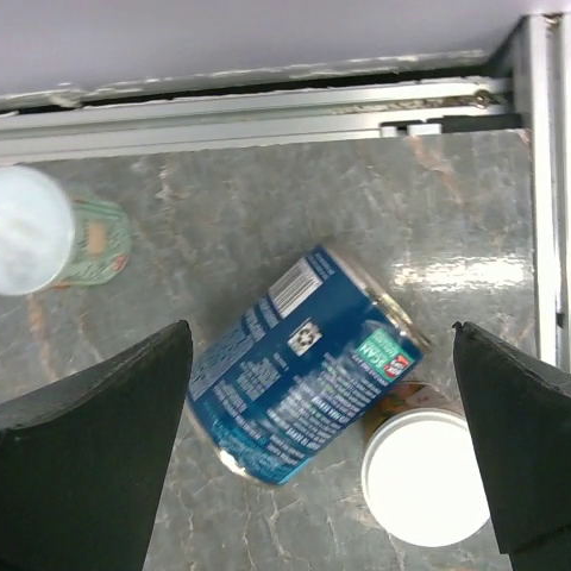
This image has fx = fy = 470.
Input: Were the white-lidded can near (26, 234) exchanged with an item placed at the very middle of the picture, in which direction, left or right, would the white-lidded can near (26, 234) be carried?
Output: right
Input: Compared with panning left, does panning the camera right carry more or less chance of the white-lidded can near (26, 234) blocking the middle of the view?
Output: less
